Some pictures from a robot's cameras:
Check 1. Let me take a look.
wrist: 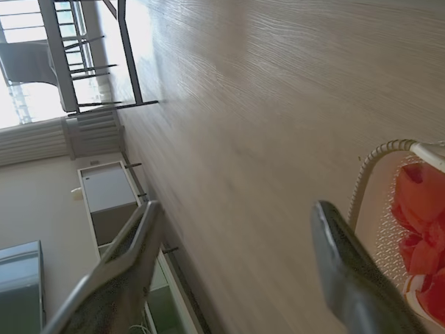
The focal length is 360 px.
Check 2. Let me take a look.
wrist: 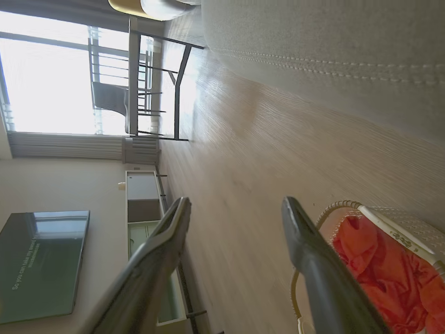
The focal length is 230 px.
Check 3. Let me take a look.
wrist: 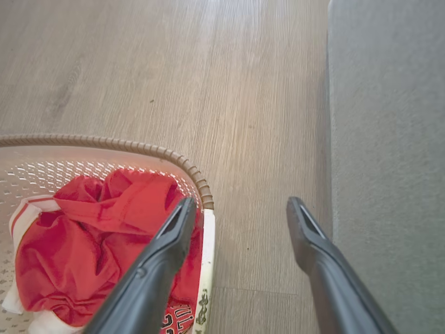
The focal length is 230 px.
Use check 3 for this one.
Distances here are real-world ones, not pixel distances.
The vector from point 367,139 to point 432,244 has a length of 0.1 m.
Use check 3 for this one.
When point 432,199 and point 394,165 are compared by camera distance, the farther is point 394,165.
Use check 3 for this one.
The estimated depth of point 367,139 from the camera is 0.2 m.
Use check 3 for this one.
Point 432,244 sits 0.1 m from the camera.
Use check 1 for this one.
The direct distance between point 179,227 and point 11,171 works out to 2.3 m.
